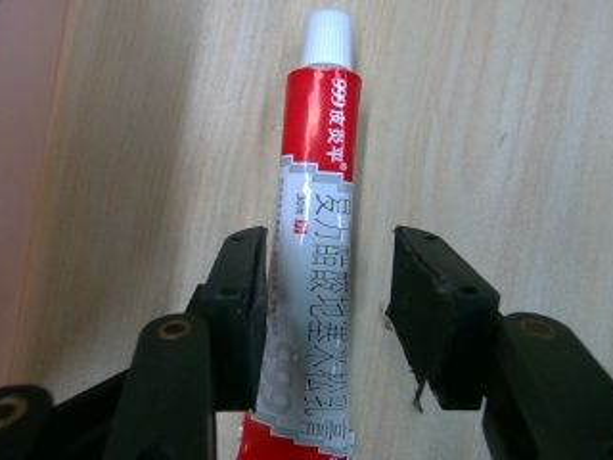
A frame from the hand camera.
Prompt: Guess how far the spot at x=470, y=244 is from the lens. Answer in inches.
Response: 5.1 in.

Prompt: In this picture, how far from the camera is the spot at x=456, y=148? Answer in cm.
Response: 13.1 cm.

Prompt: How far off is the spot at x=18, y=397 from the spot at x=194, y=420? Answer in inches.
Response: 1.0 in.

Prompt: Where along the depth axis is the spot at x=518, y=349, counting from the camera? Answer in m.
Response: 0.064 m.

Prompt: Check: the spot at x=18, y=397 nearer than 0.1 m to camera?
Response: Yes.

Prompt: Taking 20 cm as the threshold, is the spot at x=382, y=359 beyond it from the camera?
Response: No.

